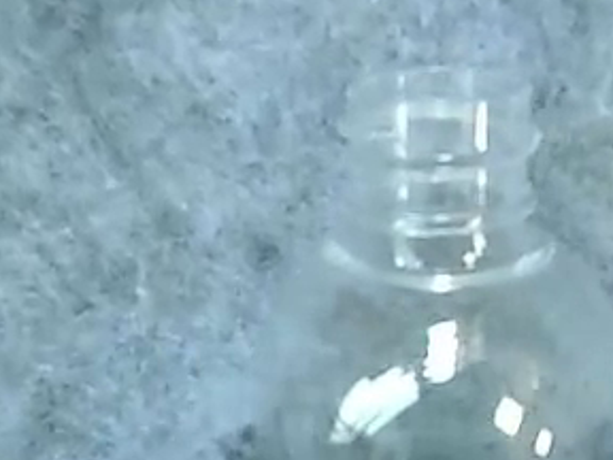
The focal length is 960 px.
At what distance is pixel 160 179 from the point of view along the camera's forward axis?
0.120 m

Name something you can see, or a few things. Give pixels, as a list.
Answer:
- clear bottle (439,420)

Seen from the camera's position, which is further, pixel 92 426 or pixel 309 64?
pixel 92 426

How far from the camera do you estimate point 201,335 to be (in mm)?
127

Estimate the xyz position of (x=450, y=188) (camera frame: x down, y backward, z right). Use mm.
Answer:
(-5, -110, 16)

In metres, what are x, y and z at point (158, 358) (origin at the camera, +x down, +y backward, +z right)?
(0.017, -0.129, -0.020)

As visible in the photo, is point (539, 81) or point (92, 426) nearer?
point (539, 81)

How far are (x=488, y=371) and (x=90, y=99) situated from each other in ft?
0.189

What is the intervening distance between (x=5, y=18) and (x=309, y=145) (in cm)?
3.8

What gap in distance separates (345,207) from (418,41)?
21 millimetres

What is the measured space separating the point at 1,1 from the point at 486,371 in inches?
2.79

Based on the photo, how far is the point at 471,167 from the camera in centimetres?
11.0

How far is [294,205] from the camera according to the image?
0.390ft

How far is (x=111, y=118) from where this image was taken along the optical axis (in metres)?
0.117

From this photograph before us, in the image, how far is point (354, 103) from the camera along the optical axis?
11.4cm

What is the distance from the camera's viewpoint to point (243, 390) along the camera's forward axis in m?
0.129

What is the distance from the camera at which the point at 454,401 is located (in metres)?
0.114
